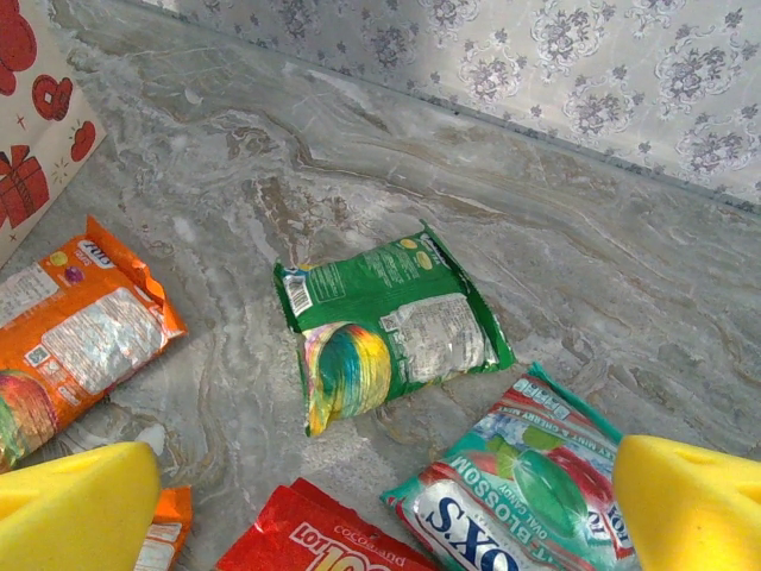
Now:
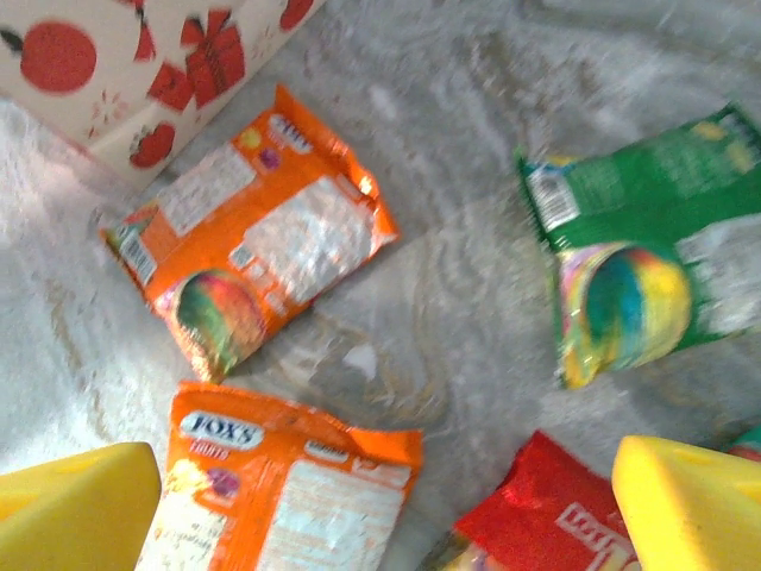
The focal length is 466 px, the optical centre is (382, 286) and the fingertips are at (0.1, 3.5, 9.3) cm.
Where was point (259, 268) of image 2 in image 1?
[54, 365]
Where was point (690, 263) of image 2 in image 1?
[388, 332]
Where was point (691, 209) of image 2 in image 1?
[390, 296]
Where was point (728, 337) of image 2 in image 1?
[428, 385]
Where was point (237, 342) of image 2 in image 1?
[25, 433]
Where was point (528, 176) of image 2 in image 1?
[283, 278]
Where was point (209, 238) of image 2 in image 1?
[7, 342]
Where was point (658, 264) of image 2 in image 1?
[367, 335]
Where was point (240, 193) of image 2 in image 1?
[43, 302]
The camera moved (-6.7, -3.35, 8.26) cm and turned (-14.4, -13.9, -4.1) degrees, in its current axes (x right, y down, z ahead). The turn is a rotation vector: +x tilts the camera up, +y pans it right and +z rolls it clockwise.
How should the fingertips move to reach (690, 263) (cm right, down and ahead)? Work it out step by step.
Match in image 1: (388, 332)
Lens distortion: small
Without the rotation = (388, 332) rotated by (14.4, 13.9, 4.1) degrees = (506, 218)
Shift in x = 506 - 690 = -184 px
Pixels from centre = 506 - 382 = 124 px
Depth = (focal length × move right - pixels from centre × move ahead) / shift = (466 × (-6.7) - 124 × 8.26) / (-184) = (-3122.2 - 1024.24) / (-184) = -4146.44 / (-184) = 22.5 cm
Right of the camera ≈ 15.1 cm
Down from the camera ≈ -1.1 cm
From the fingertips = (right, down, depth) - fingertips = (15.1, -1.1, 22.5) - (0.1, 3.5, 9.3) = (15.0, -4.6, 13.2) cm
Would closing now pinch that exact spot? no
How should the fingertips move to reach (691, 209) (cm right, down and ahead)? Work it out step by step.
Match in image 1: (390, 296)
Lens distortion: small
Without the rotation = (390, 296) rotated by (14.4, 13.9, 4.1) degrees = (512, 180)
Shift in x = 512 - 691 = -179 px
Pixels from centre = 512 - 382 = 130 px
Depth = (focal length × move right - pixels from centre × move ahead) / shift = (466 × (-6.7) - 130 × 8.26) / (-179) = (-3122.2 - 1073.8) / (-179) = -4196 / (-179) = 23.4 cm
Right of the camera ≈ 15.7 cm
Down from the camera ≈ -3.9 cm
From the fingertips = (right, down, depth) - fingertips = (15.7, -3.9, 23.4) - (0.1, 3.5, 9.3) = (15.6, -7.4, 14.1) cm
Would closing now pinch that exact spot? no
